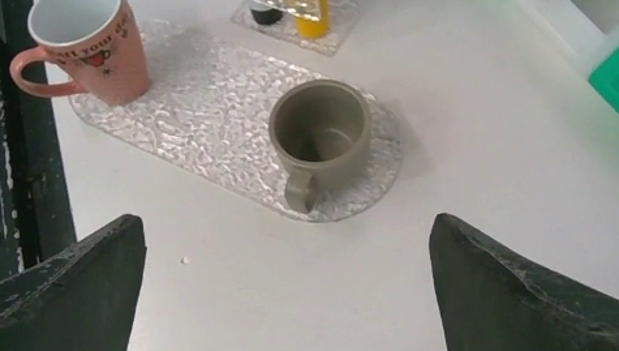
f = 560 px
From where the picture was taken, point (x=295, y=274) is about 0.37 m away.
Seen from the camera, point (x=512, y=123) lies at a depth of 0.41 m.
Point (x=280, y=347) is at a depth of 0.35 m.
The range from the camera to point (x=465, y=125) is 0.41 m.
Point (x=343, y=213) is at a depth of 0.39 m.
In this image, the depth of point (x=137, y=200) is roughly 0.41 m.
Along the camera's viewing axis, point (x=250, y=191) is 0.41 m out.
